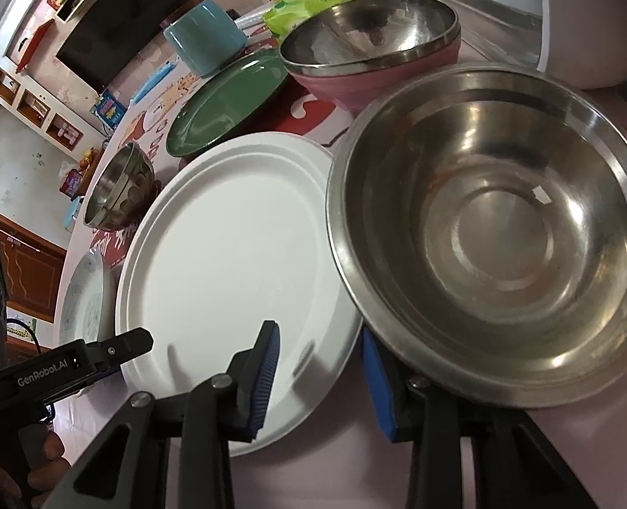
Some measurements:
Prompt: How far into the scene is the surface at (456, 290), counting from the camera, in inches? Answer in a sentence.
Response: The range from the camera to the surface at (456, 290) is 4.5 in.

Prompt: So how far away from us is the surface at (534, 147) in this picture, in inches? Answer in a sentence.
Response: The range from the camera to the surface at (534, 147) is 4.0 in.

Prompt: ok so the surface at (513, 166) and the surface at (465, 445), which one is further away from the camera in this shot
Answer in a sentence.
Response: Of the surface at (513, 166) and the surface at (465, 445), the more remote from the camera is the surface at (513, 166).

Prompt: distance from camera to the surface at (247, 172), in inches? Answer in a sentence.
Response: Relative to the camera, the surface at (247, 172) sits at a depth of 7.8 in.

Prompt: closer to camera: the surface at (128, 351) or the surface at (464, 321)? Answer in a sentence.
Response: Of the two, the surface at (128, 351) and the surface at (464, 321), the one nearest the camera is the surface at (464, 321).

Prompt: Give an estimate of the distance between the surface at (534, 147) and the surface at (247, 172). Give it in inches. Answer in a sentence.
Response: Going straight from the surface at (534, 147) to the surface at (247, 172) covers 7.5 in.

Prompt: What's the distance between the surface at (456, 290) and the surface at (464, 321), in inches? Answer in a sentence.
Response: The distance from the surface at (456, 290) to the surface at (464, 321) is 0.7 in.

